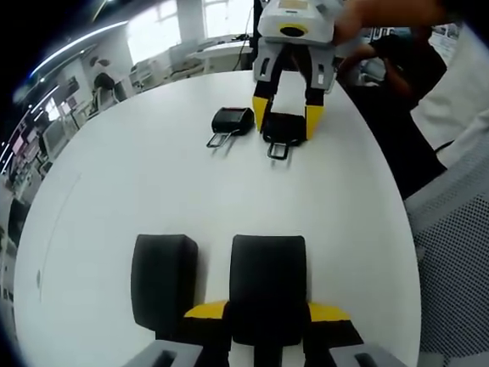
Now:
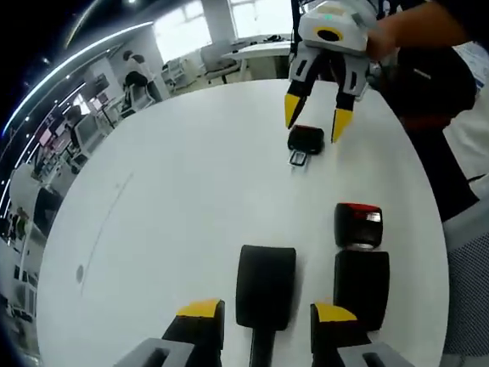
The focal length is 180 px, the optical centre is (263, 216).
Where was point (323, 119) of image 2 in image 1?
hidden
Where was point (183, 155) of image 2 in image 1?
[118, 151]
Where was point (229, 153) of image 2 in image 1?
[155, 143]
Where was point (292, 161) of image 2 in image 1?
moved
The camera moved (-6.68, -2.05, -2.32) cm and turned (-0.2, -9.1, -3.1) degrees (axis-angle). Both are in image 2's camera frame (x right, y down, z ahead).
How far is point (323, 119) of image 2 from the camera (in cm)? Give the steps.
Match in image 1: hidden, so can't triangulate
Depth by eye ≈ 28.8 cm
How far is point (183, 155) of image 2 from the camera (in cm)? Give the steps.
Match in image 1: (118, 151)
Lens distortion: too large to triangulate
Depth by eye ≈ 27.8 cm
